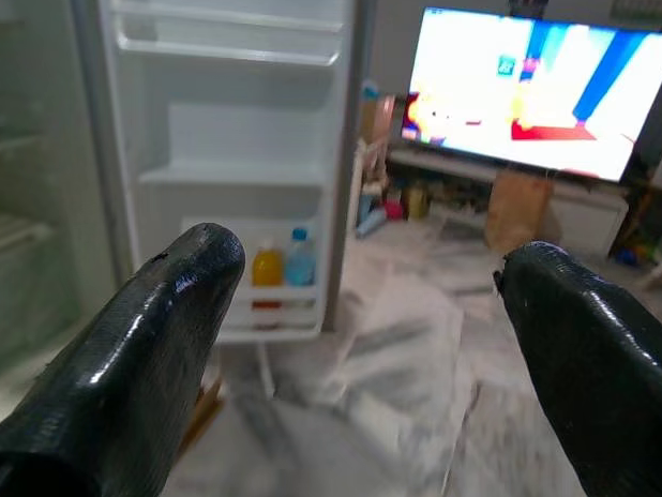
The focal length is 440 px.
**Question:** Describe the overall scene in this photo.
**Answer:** Two black gripper fingers reach into a slightly blurry indoor room with a pale, marble-patterned floor. On the left, an open fridge door has two bottles on a lower shelf. On the right, a large screen shows a bright, colorful picture above a white cabinet, with a brown bag and assorted clutter nearby.

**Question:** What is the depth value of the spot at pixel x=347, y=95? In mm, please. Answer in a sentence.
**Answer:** The spot at pixel x=347, y=95 appears at a camera distance of 706 millimetres.

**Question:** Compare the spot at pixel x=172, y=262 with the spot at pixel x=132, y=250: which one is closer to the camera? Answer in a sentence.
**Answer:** Comparing how far the spot at pixel x=172, y=262 and the spot at pixel x=132, y=250 are from the camera, the nearer is the spot at pixel x=172, y=262.

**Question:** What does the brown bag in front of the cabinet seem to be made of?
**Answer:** Paper

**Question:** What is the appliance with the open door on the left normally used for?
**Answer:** It is used to keep food and drinks cold.

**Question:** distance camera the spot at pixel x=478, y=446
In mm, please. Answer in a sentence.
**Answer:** The range from the camera to the spot at pixel x=478, y=446 is 1035 millimetres.

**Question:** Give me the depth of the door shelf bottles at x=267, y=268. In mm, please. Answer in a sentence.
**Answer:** The photo places the door shelf bottles at x=267, y=268 at a depth of 853 millimetres.

